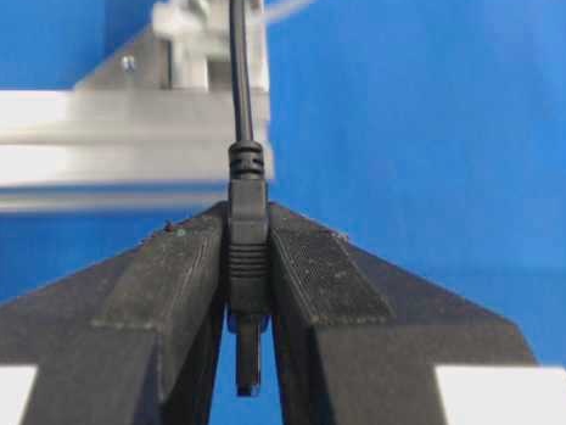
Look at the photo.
closer one? the spot at (533, 413) / the spot at (356, 179)
spot at (533, 413)
what is distance of the spot at (337, 224) to the camera
(Unit: millimeters) A rough figure will do. Leave out the unit.
248
Which is at less depth: the spot at (84, 165) or the spot at (420, 298)?
spot at (420, 298)
Which is closer to the camera if you compare the spot at (562, 410) and the spot at (293, 222)?
spot at (562, 410)
Let me check the distance from the spot at (337, 224) to the spot at (533, 413). (Unit: millimeters) A rough figure will do. Leave out the unit.
183
Determine the distance from the spot at (356, 179) to the spot at (562, 410). (Unit: millimeters) A rough figure will do. Leave out the unit.
191
